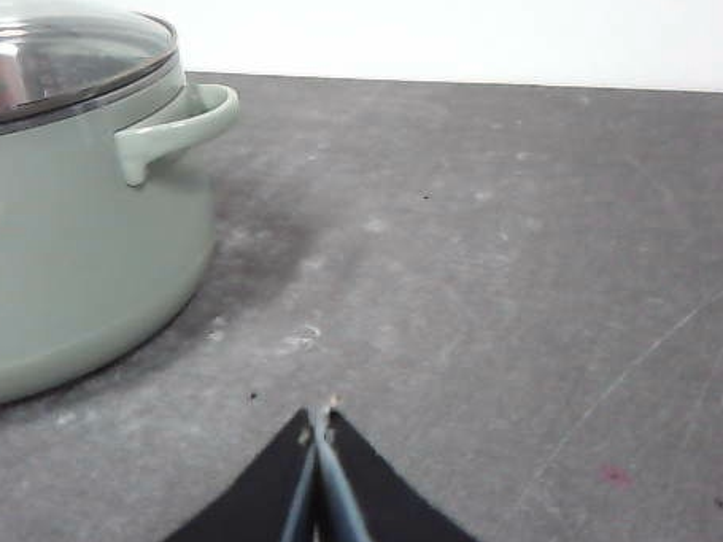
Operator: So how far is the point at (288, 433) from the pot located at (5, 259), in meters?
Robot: My estimate is 0.214 m.
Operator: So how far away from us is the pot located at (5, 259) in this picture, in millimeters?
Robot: About 281 mm.
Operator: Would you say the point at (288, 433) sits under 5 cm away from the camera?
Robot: no
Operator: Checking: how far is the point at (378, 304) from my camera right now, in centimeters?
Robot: 40.4 cm or so.
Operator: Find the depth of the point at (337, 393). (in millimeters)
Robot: Maybe 338 mm.
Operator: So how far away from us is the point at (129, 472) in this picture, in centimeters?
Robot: Around 29.5 cm.
